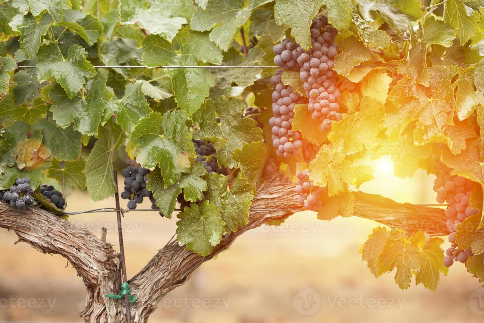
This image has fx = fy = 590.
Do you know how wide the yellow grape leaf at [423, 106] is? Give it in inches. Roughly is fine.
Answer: 4 inches.
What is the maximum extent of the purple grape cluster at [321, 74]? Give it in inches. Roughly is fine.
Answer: 5 inches.
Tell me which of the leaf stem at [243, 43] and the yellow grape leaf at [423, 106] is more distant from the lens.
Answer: The leaf stem.
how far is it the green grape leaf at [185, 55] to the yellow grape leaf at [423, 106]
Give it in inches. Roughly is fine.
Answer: 12 inches.
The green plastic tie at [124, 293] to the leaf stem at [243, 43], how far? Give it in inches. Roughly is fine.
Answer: 16 inches.
